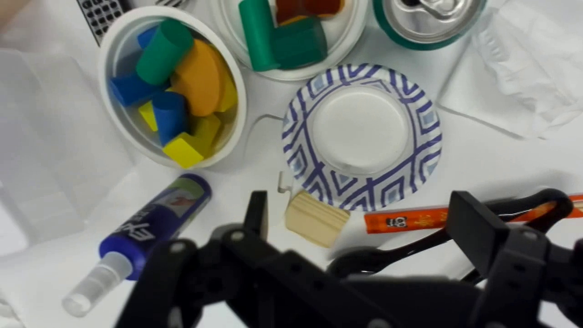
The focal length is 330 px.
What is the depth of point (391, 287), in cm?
9.3
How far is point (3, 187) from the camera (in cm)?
34.1
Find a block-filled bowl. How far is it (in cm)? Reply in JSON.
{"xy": [240, 107], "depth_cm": 30.7}
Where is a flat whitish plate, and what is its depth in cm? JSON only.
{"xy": [350, 38], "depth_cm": 30.2}
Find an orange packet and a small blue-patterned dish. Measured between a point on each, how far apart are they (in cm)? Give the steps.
Orange packet: pixel (405, 221), depth ≈ 37.5 cm
Small blue-patterned dish: pixel (360, 130), depth ≈ 34.5 cm
Gap across the image ≈ 11.5 cm
Depth gap = 37.5 − 34.5 = 3.0 cm
Total distance = √(gap across the image² + depth gap²) = √(11.5² + 3.0²) = 11.9 cm
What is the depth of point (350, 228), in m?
0.398
